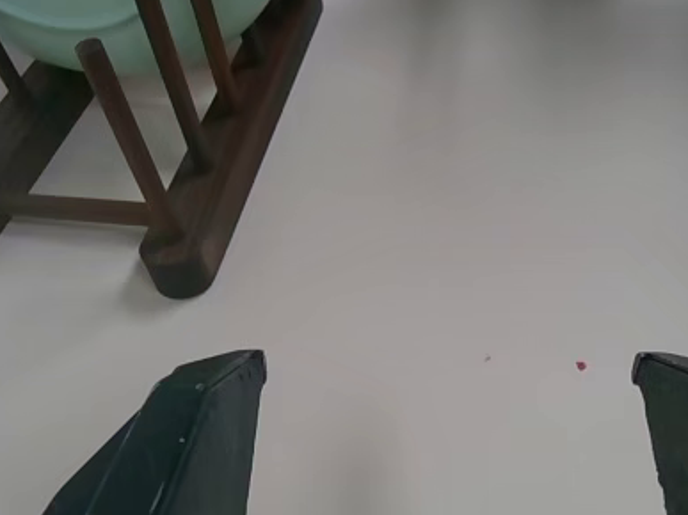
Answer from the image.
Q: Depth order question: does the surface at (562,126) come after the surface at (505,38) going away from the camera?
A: Nope.
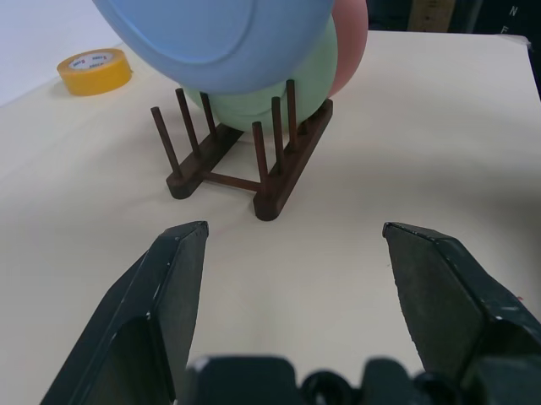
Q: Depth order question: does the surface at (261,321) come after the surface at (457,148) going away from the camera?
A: Nope.
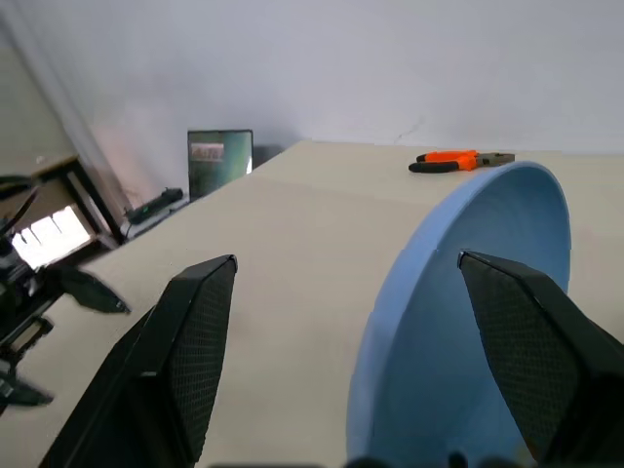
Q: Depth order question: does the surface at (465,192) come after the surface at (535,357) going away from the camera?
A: Yep.
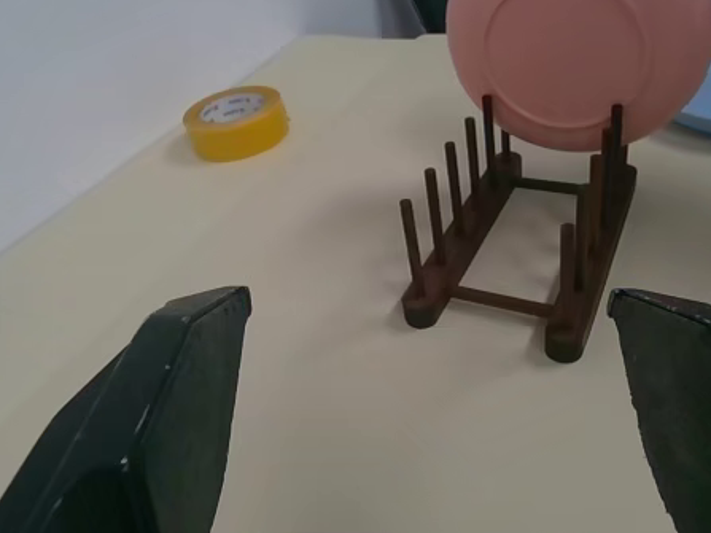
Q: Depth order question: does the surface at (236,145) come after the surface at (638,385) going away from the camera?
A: Yep.
